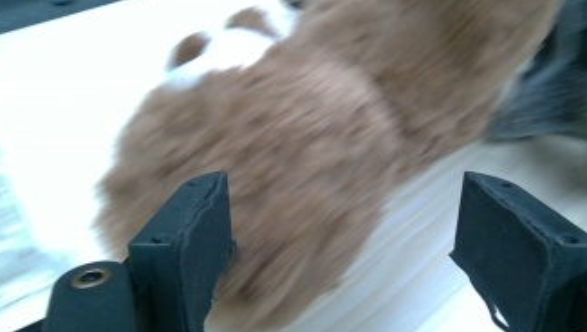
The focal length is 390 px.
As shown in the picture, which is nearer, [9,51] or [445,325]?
[445,325]

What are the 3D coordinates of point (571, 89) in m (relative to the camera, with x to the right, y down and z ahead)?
(0.163, -0.045, 0.222)

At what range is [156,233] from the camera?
7.4 centimetres

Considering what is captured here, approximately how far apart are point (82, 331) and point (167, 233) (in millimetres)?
21

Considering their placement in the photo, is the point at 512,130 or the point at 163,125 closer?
the point at 163,125

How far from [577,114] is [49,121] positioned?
34.7 cm

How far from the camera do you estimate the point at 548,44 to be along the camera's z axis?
225 mm

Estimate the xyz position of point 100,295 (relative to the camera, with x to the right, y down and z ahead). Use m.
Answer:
(-0.032, 0.021, 0.065)

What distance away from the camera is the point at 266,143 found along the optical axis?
0.13 meters

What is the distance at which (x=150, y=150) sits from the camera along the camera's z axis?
0.427 feet

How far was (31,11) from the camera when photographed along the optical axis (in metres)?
1.43

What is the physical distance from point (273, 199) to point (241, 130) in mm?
23

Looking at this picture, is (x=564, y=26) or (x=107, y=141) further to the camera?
(x=107, y=141)

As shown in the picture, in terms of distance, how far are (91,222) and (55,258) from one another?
0.03 metres

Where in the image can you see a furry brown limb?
(309,127)

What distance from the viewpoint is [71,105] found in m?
0.29

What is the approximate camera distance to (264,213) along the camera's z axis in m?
0.12

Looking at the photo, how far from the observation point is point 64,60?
1.065 feet
